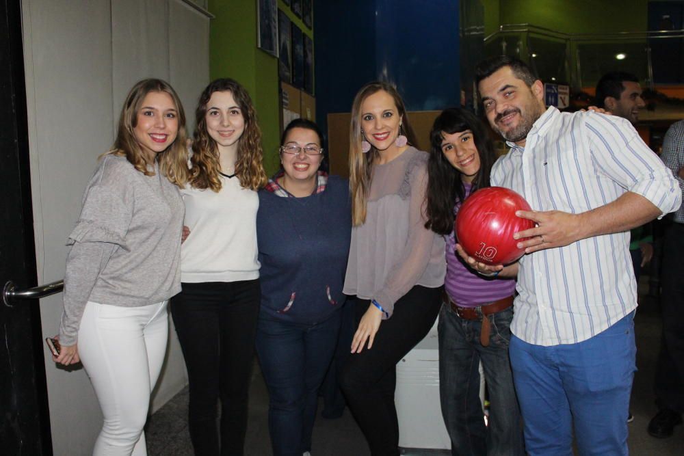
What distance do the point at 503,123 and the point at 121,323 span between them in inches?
61.5

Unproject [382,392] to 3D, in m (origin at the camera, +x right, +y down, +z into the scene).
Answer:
(0.18, 0.74, 2.42)

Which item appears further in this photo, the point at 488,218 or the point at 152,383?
the point at 152,383

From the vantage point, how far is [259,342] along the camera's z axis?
7.91ft

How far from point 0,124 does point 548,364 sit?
1975 mm

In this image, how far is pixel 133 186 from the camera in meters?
1.97

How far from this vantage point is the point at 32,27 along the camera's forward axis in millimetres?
2357

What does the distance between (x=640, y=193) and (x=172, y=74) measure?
3017 millimetres

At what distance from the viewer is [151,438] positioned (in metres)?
3.15

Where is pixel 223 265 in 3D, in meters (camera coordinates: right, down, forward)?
(-0.51, 0.16, 2.29)

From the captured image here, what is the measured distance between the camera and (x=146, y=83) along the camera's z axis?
211 cm

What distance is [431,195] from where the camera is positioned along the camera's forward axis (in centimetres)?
226

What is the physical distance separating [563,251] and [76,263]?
64.8 inches

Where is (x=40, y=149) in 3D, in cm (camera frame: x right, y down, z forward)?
(-136, -36, 243)

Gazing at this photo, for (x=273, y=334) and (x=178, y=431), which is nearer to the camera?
(x=273, y=334)

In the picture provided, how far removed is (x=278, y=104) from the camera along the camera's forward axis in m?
4.89

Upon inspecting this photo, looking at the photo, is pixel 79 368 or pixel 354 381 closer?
pixel 354 381

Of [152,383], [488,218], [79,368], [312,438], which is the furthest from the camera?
[312,438]

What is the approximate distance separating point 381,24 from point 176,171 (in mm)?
4405

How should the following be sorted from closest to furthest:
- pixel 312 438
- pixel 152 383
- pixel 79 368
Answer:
pixel 152 383 < pixel 79 368 < pixel 312 438

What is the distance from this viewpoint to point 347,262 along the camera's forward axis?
2.43m

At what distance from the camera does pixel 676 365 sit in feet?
10.3

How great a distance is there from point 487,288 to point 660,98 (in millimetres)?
9032
